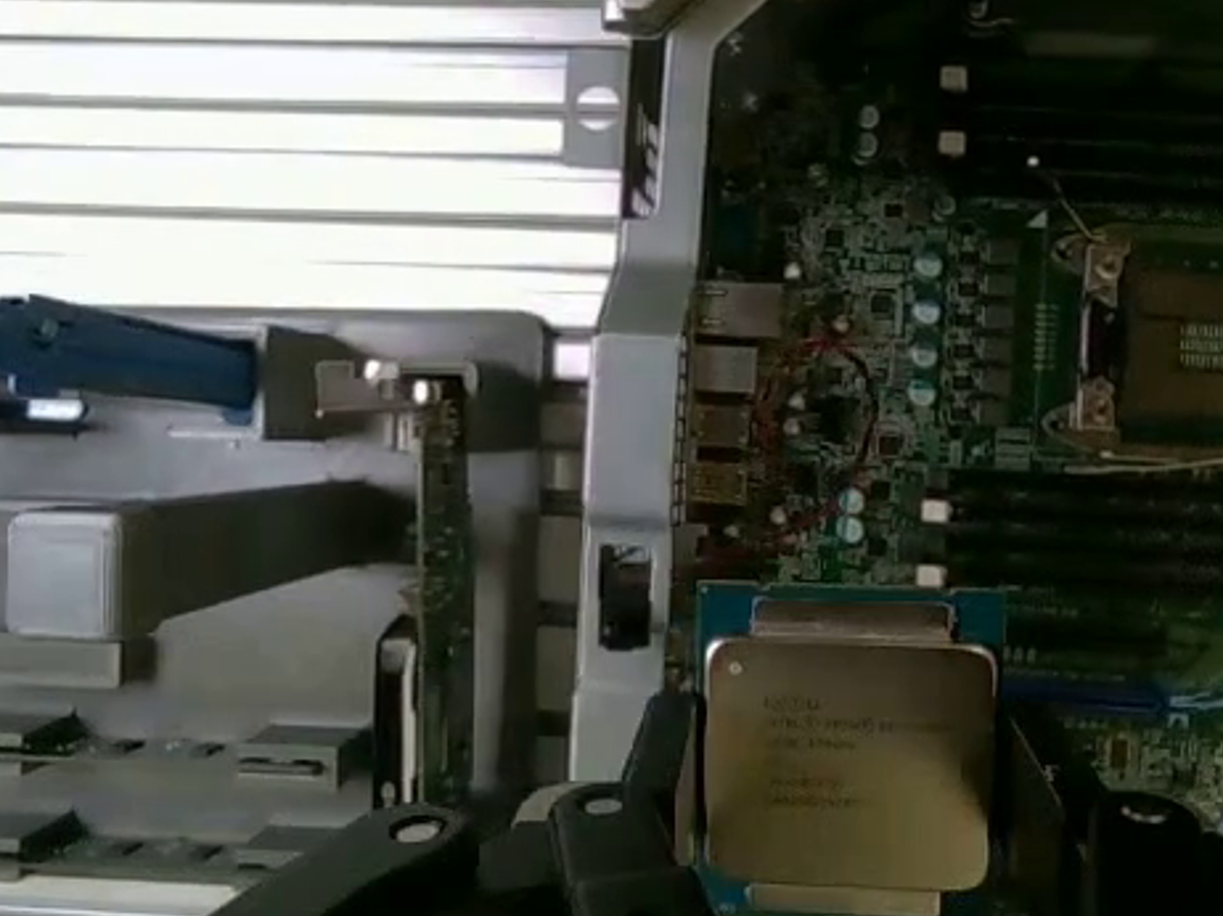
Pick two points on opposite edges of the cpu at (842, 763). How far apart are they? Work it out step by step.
Actual size: about 4.2 cm
Opposite edges: (838, 915), (848, 592)
Size in pixels = sqrt((848 - 838)^2 + (915 - 592)^2) = 323 px
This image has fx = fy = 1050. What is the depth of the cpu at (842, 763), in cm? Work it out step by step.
Depth = focal length * actual size / size in pixels = 1050 * 4.2 / 323 = 13.7 cm
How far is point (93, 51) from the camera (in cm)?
37.4
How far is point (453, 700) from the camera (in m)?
0.322
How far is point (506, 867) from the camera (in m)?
0.100
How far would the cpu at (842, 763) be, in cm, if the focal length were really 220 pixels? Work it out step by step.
Depth = focal length * actual size / size in pixels = 220 * 4.2 / 323 = 2.9 cm
